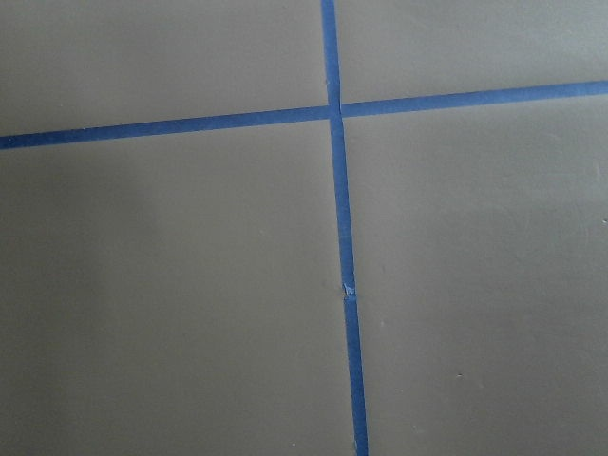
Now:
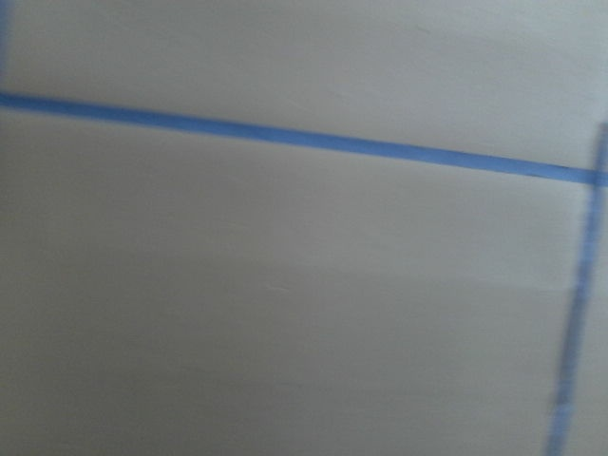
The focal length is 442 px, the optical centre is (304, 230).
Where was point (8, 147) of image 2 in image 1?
[336, 145]
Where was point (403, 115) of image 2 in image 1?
out of view
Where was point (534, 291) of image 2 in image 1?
out of view
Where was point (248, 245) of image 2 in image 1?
[542, 192]
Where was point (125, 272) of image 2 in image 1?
[443, 231]
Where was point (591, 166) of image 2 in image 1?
out of view
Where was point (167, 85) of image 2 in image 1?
[454, 69]
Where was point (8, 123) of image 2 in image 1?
[333, 125]
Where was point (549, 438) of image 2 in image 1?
out of view
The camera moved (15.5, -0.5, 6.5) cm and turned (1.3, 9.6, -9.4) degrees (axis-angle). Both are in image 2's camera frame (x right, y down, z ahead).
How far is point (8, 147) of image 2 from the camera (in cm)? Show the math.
Same point in image 1: (336, 145)
Lens distortion: small
With the camera's turn undone = (336, 145) rotated by (-1.3, -9.6, 9.4) degrees = (275, 156)
Disparity in x = 275 − 8 = 267 px
Pixels from centre = 275 − 304 = -29 px
Depth = (focal length × move right − pixels from centre × move ahead) / disparity = (442 × 15.5 − (-29) × 6.5) / 267 = (6851 − (-188.5)) / 267 = 7039.5 / 267 = 26.4 cm
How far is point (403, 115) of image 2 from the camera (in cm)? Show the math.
Same point in image 1: out of view, so can't triangulate
Depth ≈ 29.1 cm
